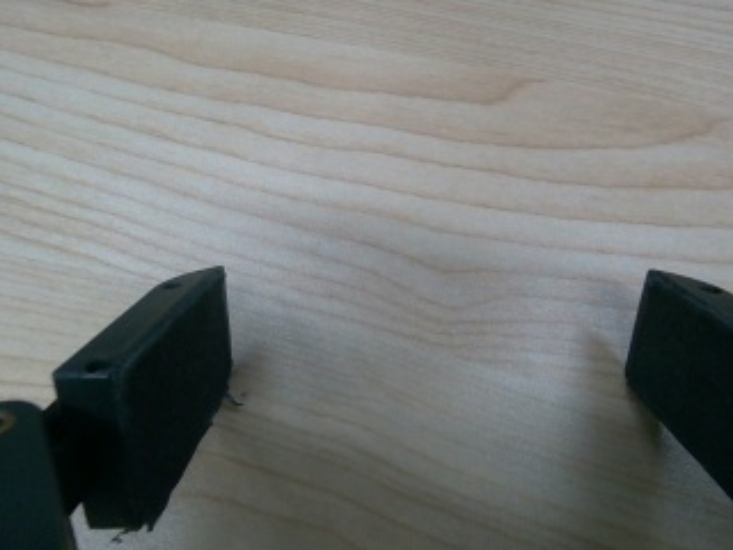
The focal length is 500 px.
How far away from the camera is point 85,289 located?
0.383ft

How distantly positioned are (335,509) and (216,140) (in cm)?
9.7

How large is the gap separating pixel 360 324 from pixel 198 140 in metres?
0.069

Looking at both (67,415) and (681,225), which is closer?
(67,415)

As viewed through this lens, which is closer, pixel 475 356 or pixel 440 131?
pixel 475 356

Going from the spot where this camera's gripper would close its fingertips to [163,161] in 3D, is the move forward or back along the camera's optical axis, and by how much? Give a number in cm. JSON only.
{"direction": "forward", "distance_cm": 2.0}

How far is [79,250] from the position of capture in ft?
0.398

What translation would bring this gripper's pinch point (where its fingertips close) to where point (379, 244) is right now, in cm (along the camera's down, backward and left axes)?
(-1.4, -0.7, 0.9)

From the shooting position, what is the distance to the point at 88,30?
0.156 m

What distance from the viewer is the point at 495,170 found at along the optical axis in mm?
127

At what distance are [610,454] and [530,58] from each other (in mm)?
110

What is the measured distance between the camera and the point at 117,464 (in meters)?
0.063

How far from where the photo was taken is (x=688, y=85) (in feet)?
0.454

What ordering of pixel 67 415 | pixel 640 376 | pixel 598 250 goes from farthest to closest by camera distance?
pixel 598 250 > pixel 640 376 > pixel 67 415

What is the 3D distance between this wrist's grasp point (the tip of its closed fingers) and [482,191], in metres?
0.035

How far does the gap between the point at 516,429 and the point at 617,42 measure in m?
0.120

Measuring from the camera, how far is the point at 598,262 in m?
0.115

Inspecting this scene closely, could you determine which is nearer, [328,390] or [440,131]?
[328,390]

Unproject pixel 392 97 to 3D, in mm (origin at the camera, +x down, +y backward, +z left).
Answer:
(-50, -140, -8)

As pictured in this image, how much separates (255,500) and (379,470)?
0.080ft

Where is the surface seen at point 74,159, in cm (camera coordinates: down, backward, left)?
(-3.1, -13.4, 7.8)

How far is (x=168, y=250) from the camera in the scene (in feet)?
0.395

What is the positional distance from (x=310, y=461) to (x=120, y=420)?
0.150 ft

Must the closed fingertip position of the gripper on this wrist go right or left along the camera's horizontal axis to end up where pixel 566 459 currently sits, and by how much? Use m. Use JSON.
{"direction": "right", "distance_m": 0.028}

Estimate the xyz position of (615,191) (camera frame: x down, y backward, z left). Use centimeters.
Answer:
(-2.1, -12.3, -6.3)

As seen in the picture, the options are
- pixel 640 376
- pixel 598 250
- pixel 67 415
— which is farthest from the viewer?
pixel 598 250

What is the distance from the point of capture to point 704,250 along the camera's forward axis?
0.115 m
